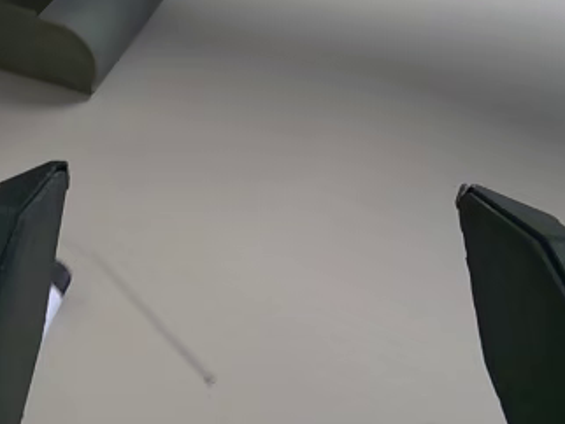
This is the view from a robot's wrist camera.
[request] Give me the depth of the spot at [185, 16]. Report lengths in mm. Number only.
[reply] 268
[request] Distance of the spot at [278, 116] from the lens? Report lengths in mm. Number only.
[reply] 235
[request] Check which of the spot at [400, 242] and the spot at [388, 6] is farther from the camera.
[reply] spot at [388, 6]
[request] Give the depth of the spot at [451, 412] relative to the camera. Report lengths in mm. Number only.
[reply] 173
[request] the camera and the spot at [530, 226] less than 55 mm apart? True or false?
[reply] False.
